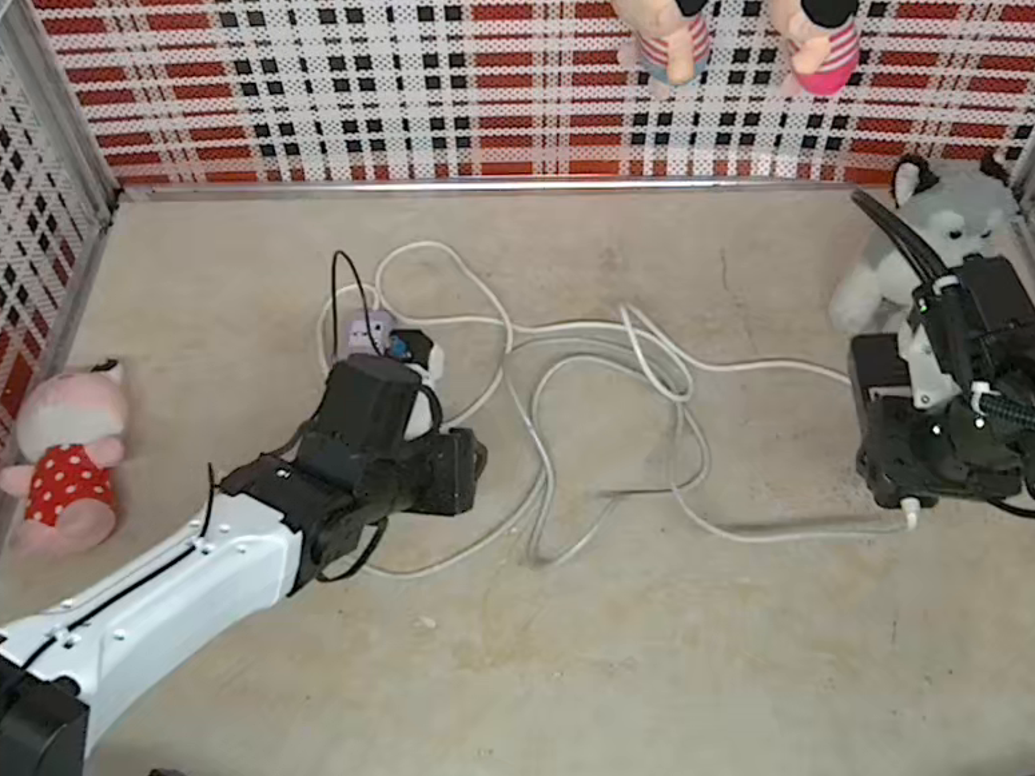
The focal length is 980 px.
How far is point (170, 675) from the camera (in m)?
0.522
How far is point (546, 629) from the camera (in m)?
0.893
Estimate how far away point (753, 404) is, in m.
1.024
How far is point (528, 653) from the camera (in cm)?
87.8
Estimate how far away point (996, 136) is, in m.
1.231
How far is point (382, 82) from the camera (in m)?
1.172
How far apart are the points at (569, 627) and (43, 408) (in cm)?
54.8
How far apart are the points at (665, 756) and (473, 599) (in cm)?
21.3
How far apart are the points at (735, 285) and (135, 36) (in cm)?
74.2
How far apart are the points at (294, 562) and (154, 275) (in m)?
0.705
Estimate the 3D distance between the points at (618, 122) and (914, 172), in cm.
39.8
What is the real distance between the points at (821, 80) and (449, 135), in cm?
46.3
